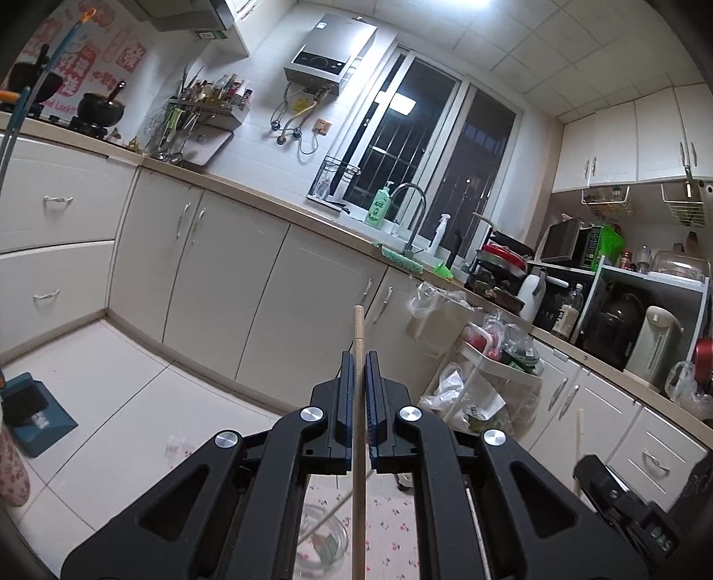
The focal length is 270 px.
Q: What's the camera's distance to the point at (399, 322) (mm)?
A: 986
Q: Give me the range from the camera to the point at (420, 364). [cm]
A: 101.4
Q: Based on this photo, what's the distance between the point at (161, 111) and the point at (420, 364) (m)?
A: 1.941
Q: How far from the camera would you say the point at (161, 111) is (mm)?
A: 1056
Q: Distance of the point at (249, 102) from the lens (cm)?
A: 124.8
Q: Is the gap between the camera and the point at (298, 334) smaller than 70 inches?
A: yes
